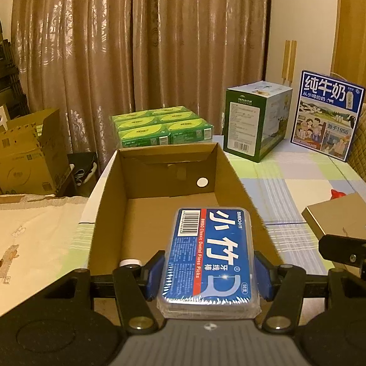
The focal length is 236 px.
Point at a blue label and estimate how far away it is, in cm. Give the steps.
Pixel: (211, 259)
Edge pixels: (169, 256), (247, 256)
Size in pixels = 247 - 169 = 78 px
Physical size ≈ 4.6 cm
Depth = focal length · physical size / size in pixels = 236 · 4.6 / 78 = 13.9 cm
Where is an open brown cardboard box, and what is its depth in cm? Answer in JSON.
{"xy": [106, 199], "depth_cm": 33.7}
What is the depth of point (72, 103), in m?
1.406
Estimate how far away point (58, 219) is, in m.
0.831
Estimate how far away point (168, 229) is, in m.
0.454
